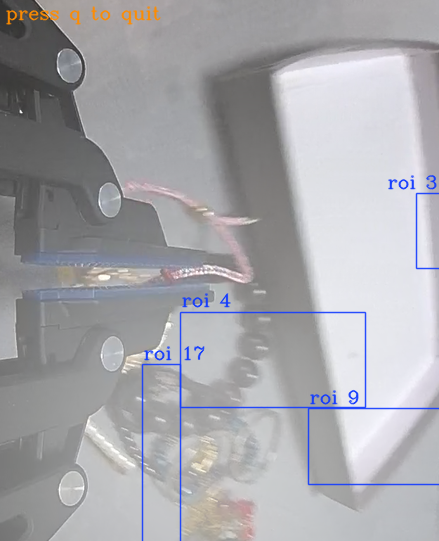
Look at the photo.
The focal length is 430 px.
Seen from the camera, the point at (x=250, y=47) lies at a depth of 187 millimeters.
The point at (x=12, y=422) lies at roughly 55 millimeters from the camera.
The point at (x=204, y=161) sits 185 millimeters from the camera.
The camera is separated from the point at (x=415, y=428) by 322 millimeters.
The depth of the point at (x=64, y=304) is 72 millimeters.
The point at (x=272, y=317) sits 220 millimeters from the camera.
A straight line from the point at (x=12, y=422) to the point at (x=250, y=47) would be 187 millimeters long.
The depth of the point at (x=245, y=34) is 184 millimeters.
